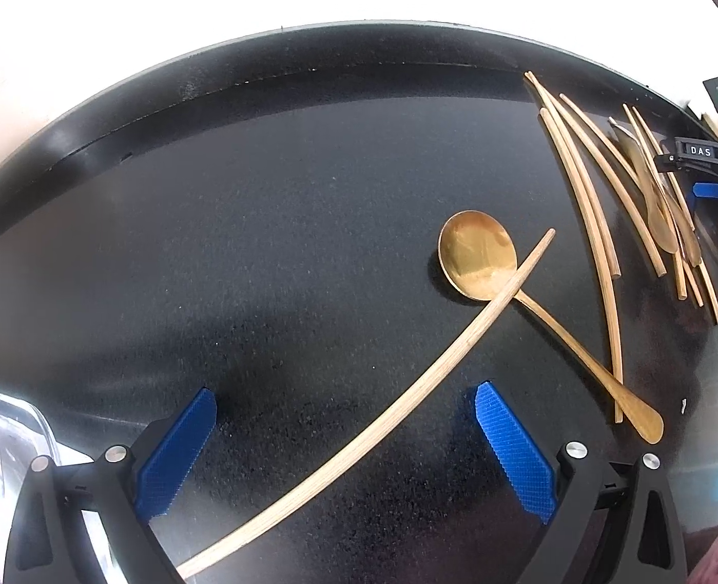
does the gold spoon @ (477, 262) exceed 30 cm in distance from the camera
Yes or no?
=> No.
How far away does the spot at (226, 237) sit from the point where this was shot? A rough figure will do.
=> 15 cm.
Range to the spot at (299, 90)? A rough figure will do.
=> 21 cm.
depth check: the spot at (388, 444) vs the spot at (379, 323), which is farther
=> The spot at (379, 323).
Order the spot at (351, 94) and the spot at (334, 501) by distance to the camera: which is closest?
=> The spot at (334, 501).
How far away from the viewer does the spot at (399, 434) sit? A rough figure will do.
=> 12 cm.
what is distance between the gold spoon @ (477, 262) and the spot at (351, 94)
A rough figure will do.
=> 16 cm.
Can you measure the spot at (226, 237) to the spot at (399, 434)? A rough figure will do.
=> 12 cm.
